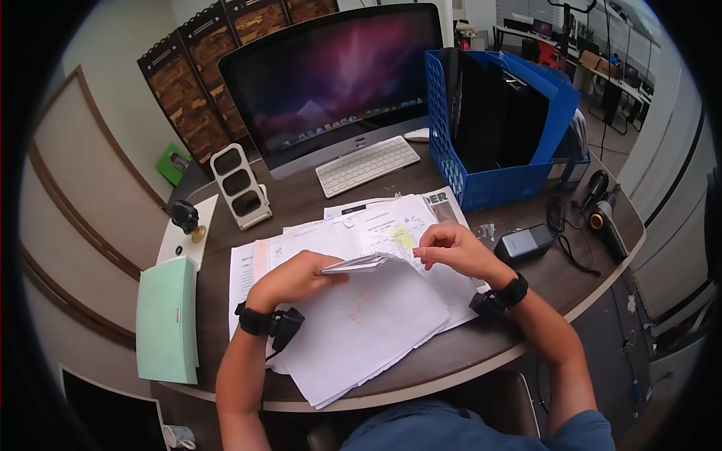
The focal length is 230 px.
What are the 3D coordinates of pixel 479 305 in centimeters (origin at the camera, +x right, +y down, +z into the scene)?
(16.7, 12.2, 31.2)

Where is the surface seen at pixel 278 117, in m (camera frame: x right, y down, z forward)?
(-0.357, -0.420, 0.777)

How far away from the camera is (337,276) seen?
338 mm

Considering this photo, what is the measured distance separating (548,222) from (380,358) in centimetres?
48.2

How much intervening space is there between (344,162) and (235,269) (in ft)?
1.352

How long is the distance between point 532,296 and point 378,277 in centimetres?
24.8

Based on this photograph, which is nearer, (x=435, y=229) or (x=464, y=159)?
(x=435, y=229)

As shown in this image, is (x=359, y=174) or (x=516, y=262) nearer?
(x=516, y=262)

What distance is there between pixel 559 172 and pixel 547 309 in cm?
39.4

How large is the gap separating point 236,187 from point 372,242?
0.398m

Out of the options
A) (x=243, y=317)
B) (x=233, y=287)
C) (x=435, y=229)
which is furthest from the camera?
(x=233, y=287)

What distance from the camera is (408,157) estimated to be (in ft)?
2.032

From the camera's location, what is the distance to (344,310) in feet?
1.179

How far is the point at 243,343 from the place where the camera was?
0.827ft

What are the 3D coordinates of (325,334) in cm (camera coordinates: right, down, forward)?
(-7.6, 18.3, 35.4)

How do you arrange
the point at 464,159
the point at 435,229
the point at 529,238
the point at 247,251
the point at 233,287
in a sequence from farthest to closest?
1. the point at 464,159
2. the point at 247,251
3. the point at 233,287
4. the point at 529,238
5. the point at 435,229

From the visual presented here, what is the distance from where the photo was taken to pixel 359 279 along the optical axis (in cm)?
36.5

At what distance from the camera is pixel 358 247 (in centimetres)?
44.9

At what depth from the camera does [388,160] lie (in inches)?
24.57

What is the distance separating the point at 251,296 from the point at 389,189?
414mm

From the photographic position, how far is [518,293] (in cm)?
27.7

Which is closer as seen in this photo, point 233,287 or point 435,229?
point 435,229

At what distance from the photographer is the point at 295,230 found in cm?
51.1
